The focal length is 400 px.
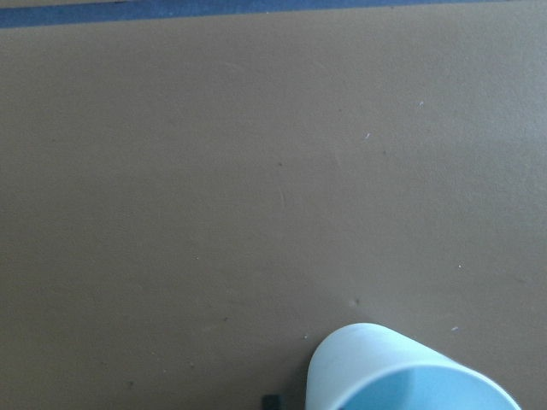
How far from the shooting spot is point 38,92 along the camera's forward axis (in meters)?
0.20

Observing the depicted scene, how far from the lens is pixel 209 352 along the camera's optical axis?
204mm

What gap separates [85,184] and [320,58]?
0.14 m

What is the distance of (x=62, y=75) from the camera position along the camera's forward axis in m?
0.20

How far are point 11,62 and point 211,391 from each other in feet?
0.64

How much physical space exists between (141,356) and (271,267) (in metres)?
0.08

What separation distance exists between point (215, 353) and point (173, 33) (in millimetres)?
165

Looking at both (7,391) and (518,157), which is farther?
(518,157)

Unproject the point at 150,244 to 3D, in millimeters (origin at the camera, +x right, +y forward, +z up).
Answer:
(-62, 202, -19)

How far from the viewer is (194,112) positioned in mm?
204

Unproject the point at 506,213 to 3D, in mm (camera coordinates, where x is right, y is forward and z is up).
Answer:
(127, 217, -4)

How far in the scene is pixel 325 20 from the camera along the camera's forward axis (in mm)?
210

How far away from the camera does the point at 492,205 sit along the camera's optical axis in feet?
0.71

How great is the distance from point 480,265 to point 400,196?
58 mm

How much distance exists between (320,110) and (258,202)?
59 millimetres

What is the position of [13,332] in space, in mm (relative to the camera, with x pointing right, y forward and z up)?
(-129, 196, -62)

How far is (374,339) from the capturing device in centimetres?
19.6

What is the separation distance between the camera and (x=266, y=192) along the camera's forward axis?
207mm

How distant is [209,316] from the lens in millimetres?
204

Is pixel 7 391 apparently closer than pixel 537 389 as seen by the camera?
Yes
